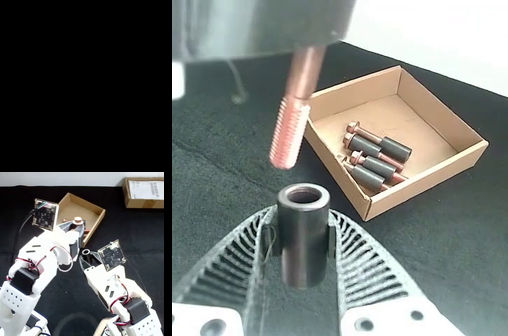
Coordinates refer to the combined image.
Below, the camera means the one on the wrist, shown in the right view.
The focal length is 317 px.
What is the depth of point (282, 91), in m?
0.49
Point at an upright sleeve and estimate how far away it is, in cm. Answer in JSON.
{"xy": [303, 241], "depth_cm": 12.1}
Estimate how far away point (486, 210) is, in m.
0.35
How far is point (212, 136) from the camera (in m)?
0.42
